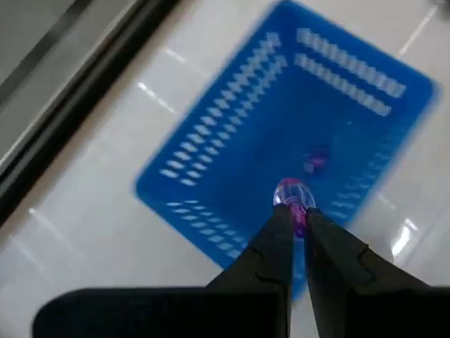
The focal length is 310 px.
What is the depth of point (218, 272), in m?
0.226
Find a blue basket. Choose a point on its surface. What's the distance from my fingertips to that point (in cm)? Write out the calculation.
Where the fingertips would meet: pixel (298, 221), depth ≈ 11.0 cm
Blue basket: pixel (238, 125), depth ≈ 23.6 cm
Forward = object depth − fingertip depth = 23.6 − 11.0 = 12.6 cm
Right of the fingertips ≈ -3.4 cm
Down from the fingertips ≈ -5.0 cm
Distance = √(forward² + right² + down²) = √(12.6² + (-3.4)² + (-5.0)²) = 14.0 cm
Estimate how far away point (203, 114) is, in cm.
19.8
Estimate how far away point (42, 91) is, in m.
1.096
